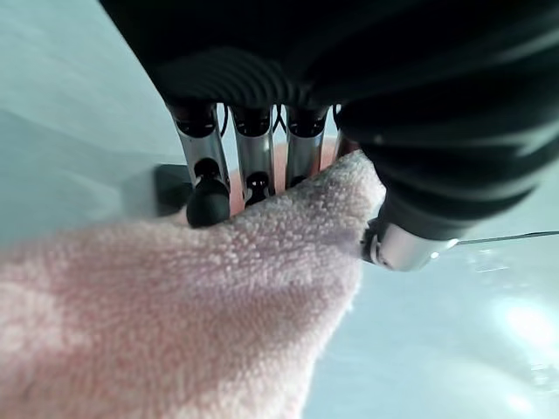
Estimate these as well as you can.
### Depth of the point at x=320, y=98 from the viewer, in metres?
Approx. 0.070 metres

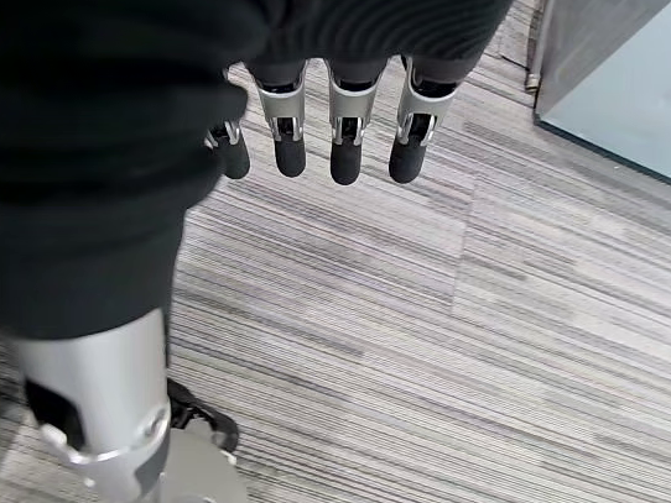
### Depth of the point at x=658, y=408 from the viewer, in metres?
Approx. 0.667 metres

